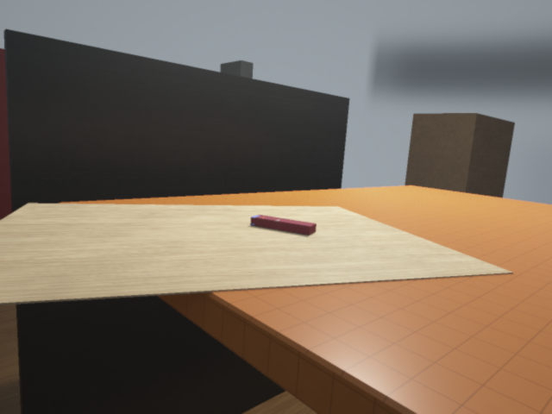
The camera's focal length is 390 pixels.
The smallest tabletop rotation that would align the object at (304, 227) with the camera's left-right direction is 26 deg.
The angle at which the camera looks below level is 9 deg.
